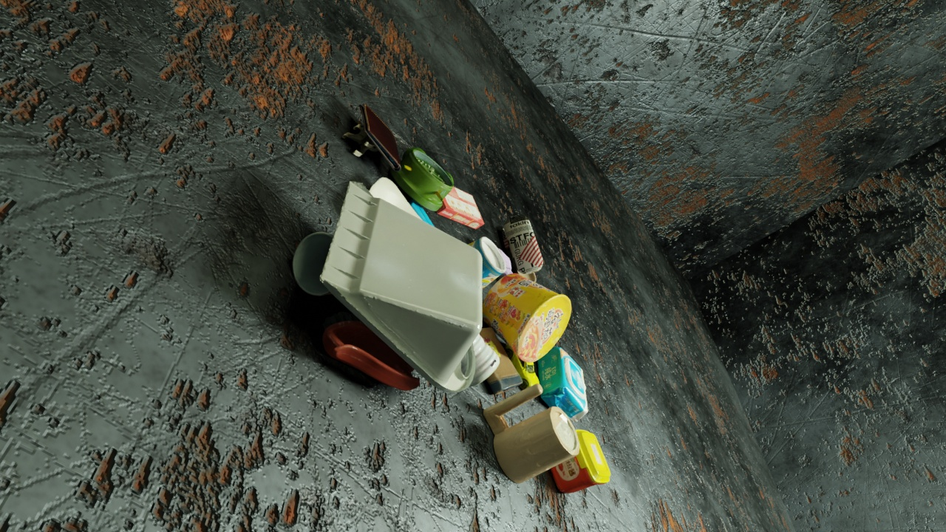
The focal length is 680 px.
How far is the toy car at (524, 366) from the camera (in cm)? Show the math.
Endpoints: (508, 349), (528, 386)
Actual size: about 7.8 cm
Size in the image = sqrt((528 - 508)^2 + (386 - 349)^2) = 42 px
Depth = focal length * actual size / size in the image = 680 * 7.8 / 42 = 126.3 cm
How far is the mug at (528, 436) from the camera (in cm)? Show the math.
Endpoints: (496, 457), (570, 420)
Actual size: about 12.6 cm
Size in the image = sqrt((570 - 496)^2 + (457 - 420)^2) = 83 px
Depth = focal length * actual size / size in the image = 680 * 12.6 / 83 = 103.2 cm
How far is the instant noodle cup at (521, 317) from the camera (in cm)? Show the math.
Endpoints: (495, 281), (554, 345)
Actual size: about 15.5 cm
Size in the image = sqrt((554 - 495)^2 + (345 - 281)^2) = 87 px
Depth = focal length * actual size / size in the image = 680 * 15.5 / 87 = 121.1 cm
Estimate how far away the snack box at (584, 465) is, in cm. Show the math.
Endpoints: (577, 429), (599, 484)
Actual size: about 9.9 cm
Size in the image = sqrt((599 - 577)^2 + (484 - 429)^2) = 59 px
Depth = focal length * actual size / size in the image = 680 * 9.9 / 59 = 114.1 cm
